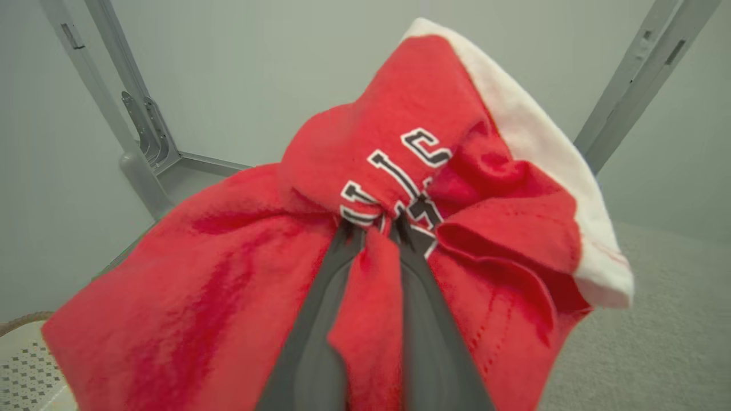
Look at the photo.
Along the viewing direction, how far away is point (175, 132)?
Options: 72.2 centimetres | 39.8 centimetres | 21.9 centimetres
72.2 centimetres
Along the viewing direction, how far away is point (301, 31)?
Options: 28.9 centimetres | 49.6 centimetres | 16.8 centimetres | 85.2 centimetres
49.6 centimetres
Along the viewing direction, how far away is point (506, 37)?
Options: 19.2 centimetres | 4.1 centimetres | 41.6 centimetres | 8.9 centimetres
41.6 centimetres
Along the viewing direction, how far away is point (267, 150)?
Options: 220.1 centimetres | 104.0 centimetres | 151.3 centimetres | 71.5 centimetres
71.5 centimetres
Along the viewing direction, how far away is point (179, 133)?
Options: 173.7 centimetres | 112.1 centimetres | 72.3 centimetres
72.3 centimetres
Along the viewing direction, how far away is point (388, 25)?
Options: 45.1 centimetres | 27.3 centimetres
45.1 centimetres
